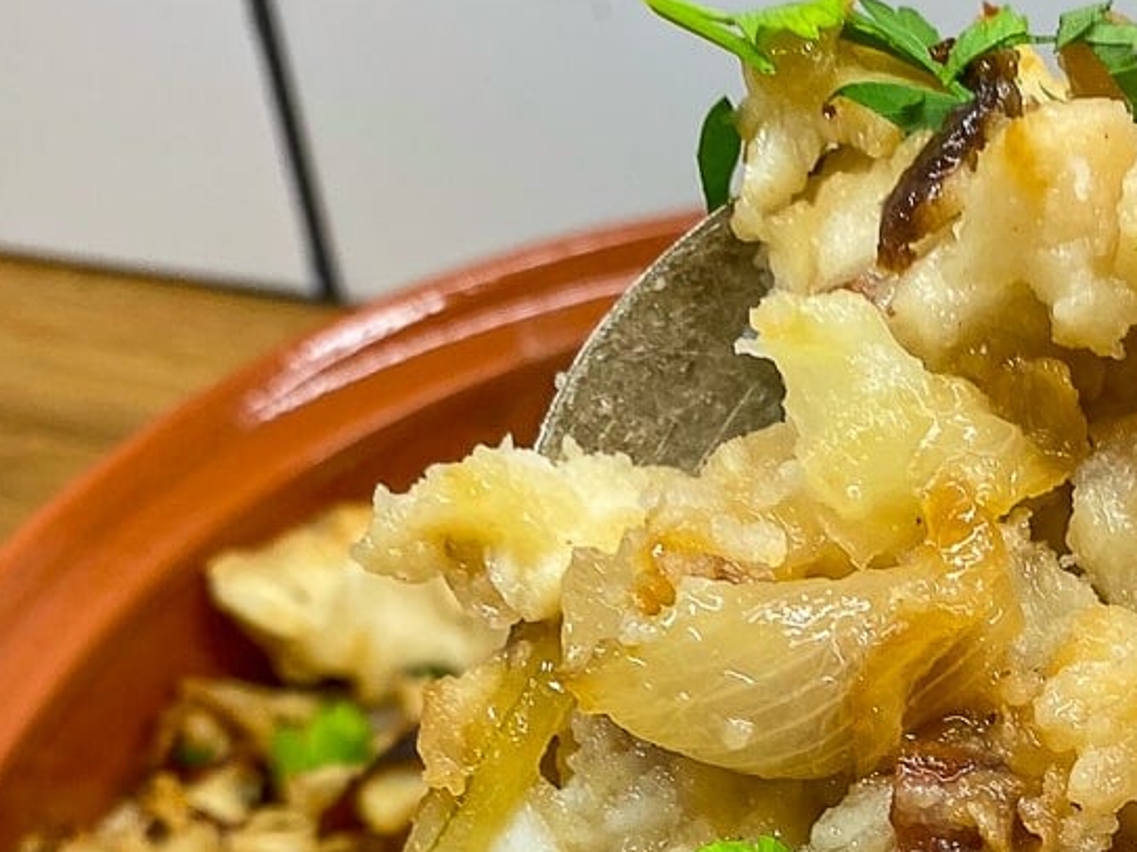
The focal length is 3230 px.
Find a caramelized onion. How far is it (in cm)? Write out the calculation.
Position in the image: (811, 664)
Edge pixels: (585, 706), (1016, 618)
Apparent size = √((1016 - 585)² + (706 - 618)²) = 440 px
Real size ≈ 2.7 cm
Depth = focal length × real size / apparent size = 3230 × 2.7 / 440 = 19.8 cm
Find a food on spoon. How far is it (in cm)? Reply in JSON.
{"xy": [1056, 641], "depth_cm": 20.3}
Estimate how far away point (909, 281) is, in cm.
20.6
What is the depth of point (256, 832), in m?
0.287
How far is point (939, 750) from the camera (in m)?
0.198
